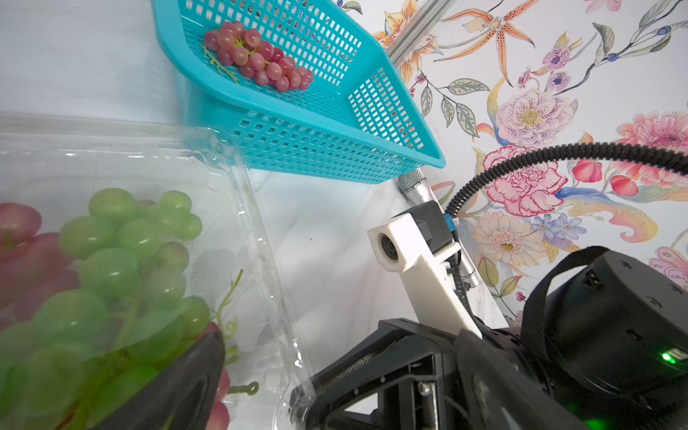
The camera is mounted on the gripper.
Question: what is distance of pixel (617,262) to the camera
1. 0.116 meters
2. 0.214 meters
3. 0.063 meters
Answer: 1. 0.116 meters

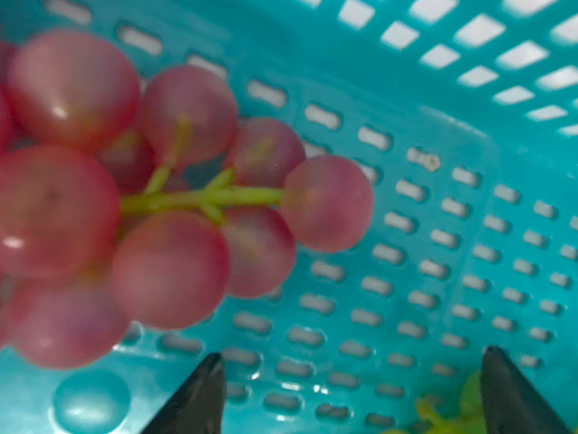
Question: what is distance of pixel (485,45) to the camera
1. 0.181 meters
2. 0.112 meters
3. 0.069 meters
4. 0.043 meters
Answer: 3. 0.069 meters

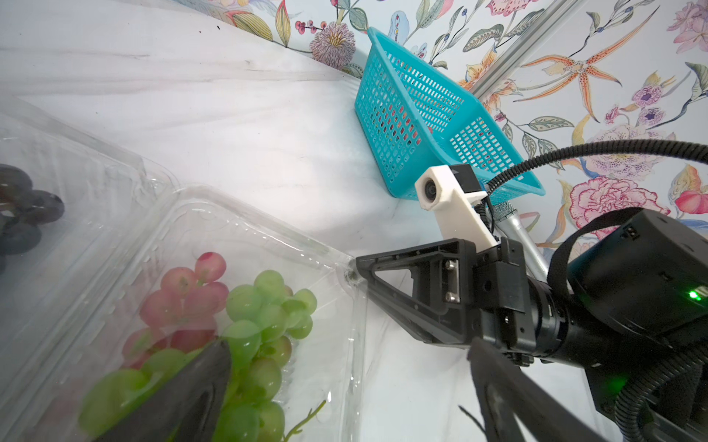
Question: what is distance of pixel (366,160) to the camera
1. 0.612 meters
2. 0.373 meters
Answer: 2. 0.373 meters

